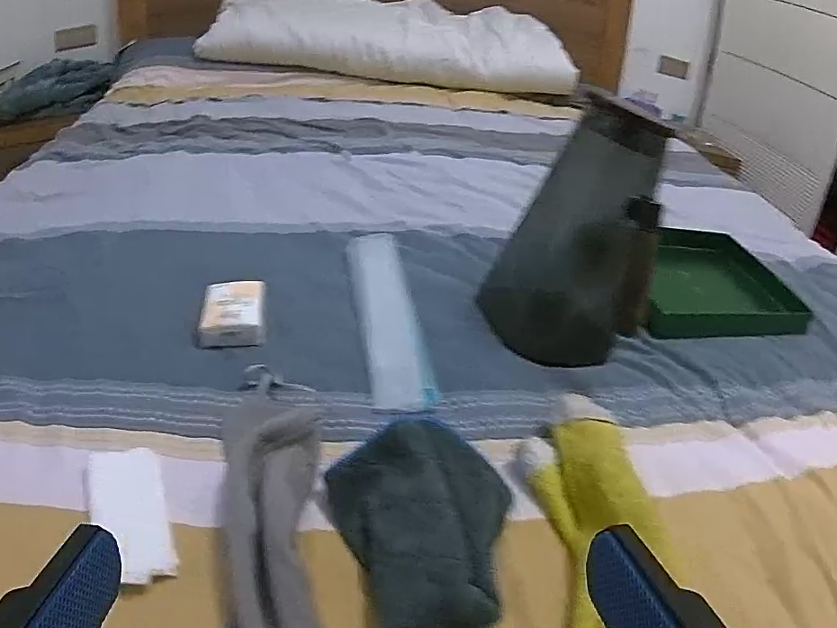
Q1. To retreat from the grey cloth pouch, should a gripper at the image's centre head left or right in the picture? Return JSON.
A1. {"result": "right"}

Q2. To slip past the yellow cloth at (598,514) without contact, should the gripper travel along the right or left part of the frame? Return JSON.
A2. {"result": "left"}

